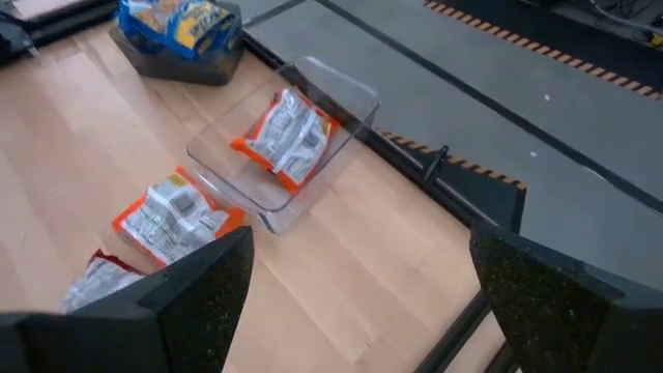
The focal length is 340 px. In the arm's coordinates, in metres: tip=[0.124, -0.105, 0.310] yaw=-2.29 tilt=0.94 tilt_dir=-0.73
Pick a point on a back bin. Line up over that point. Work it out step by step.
Back bin: at (310, 123)
Spot straight below the gripper: (337, 359)
Offset right in the picture ≈ -0.039 m
Offset up in the picture ≈ 0.310 m
Picture right, in the arm's axes = (cos(yaw), sin(yaw)) = (cos(-2.29), sin(-2.29)) = (-0.659, -0.752)
Picture up, in the arm's axes = (-sin(yaw), cos(yaw)) = (0.752, -0.659)
Move = offset right × picture right + offset up × picture up = -0.039 × (-0.659, -0.752) + 0.310 × (0.752, -0.659) = (0.259, -0.175) m
Target = tip + move = (0.124, -0.105) + (0.259, -0.175) = (0.383, -0.280) m
Distance to move = √(0.259² + (-0.175)²) = 0.313 m
Lined up already (within 0.02 m)? 0.313 ≥ 0.02, so no
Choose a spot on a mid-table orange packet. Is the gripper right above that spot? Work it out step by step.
Mid-table orange packet: at (170, 220)
Spot straight below the gripper: (337, 359)
Offset right in the picture ≈ -0.216 m
Offset up in the picture ≈ 0.157 m
Picture right, in the arm's axes = (cos(yaw), sin(yaw)) = (cos(-2.29), sin(-2.29)) = (-0.659, -0.752)
Picture up, in the arm's axes = (-sin(yaw), cos(yaw)) = (0.752, -0.659)
Move = offset right × picture right + offset up × picture up = -0.216 × (-0.659, -0.752) + 0.157 × (0.752, -0.659) = (0.260, 0.059) m
Target = tip + move = (0.124, -0.105) + (0.260, 0.059) = (0.384, -0.046) m
Distance to move = √(0.260² + 0.059²) = 0.267 m
Lined up (within 0.02 m)? 0.267 ≥ 0.02, so no
